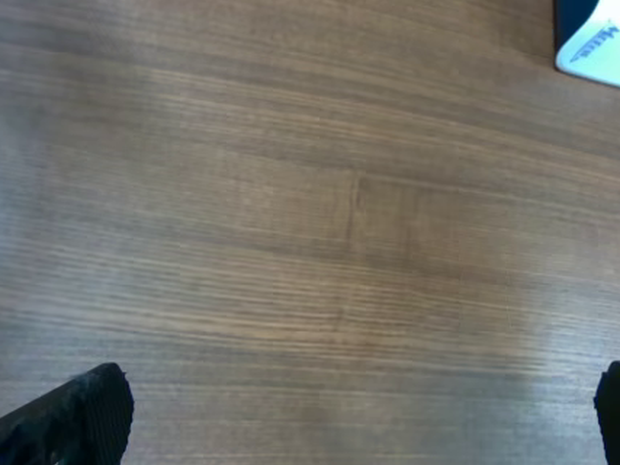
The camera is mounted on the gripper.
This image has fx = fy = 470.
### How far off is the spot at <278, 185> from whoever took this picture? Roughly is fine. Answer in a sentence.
The camera is separated from the spot at <278, 185> by 10 inches.

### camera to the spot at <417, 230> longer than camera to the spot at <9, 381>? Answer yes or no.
yes

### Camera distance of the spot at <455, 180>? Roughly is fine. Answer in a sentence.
The spot at <455, 180> has a depth from the camera of 11 inches.

